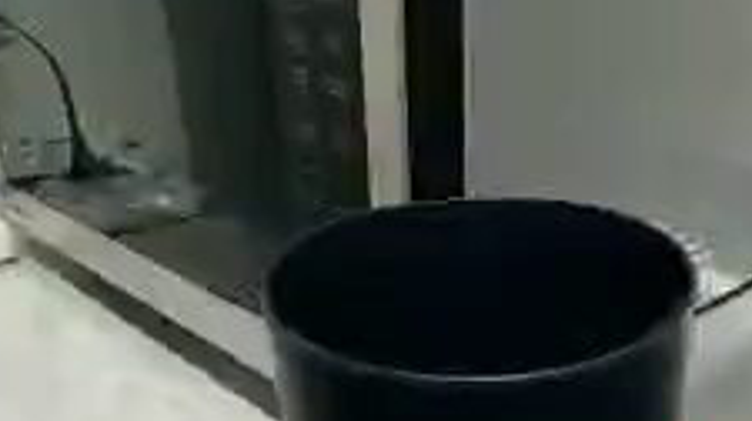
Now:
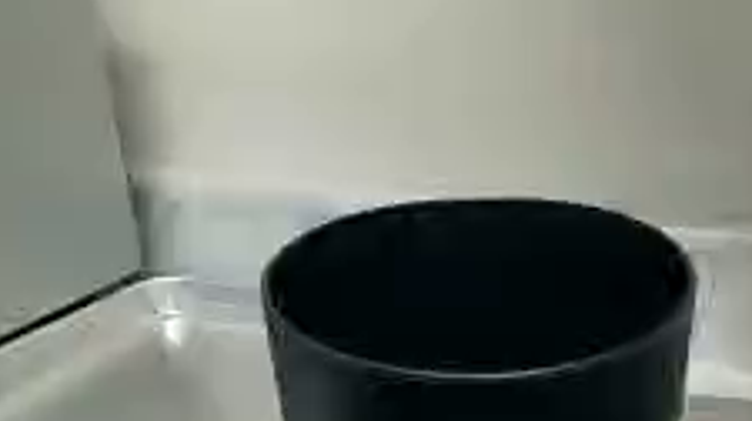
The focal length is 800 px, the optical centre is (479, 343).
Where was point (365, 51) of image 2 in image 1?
out of view
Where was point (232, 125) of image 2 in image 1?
out of view
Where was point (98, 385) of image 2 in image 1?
out of view
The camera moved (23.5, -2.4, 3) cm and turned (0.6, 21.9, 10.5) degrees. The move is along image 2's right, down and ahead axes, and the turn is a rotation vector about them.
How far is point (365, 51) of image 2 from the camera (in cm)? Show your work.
In image 1: out of view, so can't triangulate
Estimated depth: about 53.9 cm
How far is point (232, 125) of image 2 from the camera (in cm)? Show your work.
In image 1: out of view, so can't triangulate
Estimated depth: about 59.4 cm
